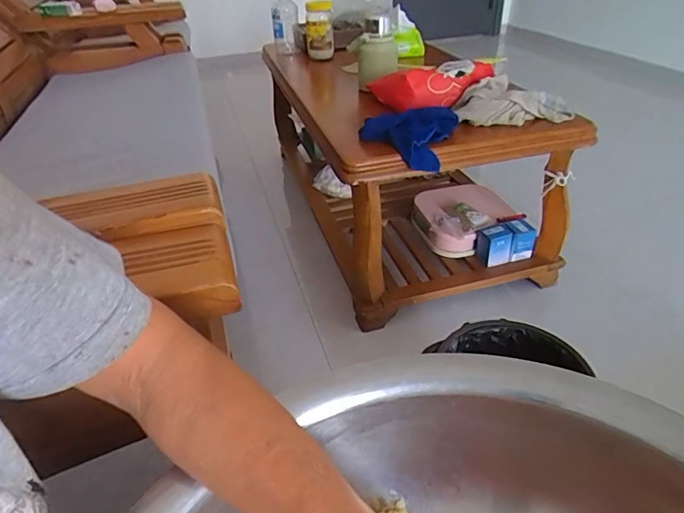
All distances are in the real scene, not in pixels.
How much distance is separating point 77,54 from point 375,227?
154.9 centimetres

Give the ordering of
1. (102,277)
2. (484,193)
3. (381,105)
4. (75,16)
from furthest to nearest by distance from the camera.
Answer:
(75,16) > (484,193) > (381,105) > (102,277)

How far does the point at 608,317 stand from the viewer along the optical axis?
1781mm

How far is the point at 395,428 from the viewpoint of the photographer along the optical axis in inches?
13.55

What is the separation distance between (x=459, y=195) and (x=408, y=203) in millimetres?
192

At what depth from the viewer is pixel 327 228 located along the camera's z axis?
4.620 ft

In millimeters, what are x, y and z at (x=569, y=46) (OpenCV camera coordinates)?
(1165, -1076, 2363)

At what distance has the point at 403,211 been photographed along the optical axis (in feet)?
4.736

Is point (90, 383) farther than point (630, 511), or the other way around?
point (630, 511)

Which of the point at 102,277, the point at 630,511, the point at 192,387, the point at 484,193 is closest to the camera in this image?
the point at 102,277

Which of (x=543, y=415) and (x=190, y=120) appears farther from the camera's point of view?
(x=190, y=120)

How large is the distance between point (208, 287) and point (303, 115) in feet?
2.794

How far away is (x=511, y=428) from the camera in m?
0.332

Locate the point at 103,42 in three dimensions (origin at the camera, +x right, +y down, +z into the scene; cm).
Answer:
(-92.5, -83.1, 180.1)

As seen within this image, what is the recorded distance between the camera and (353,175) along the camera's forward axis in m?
0.886

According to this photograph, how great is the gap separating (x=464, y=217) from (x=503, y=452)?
90.9 cm

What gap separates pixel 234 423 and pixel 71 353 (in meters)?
0.092

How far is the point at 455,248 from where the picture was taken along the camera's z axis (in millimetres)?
1187

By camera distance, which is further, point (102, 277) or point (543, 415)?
point (543, 415)

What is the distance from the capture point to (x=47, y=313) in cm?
21.2

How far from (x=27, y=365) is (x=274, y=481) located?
0.134 metres

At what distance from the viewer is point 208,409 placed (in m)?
0.264

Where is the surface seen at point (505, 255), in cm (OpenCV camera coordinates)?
(40.1, -0.3, 113.3)
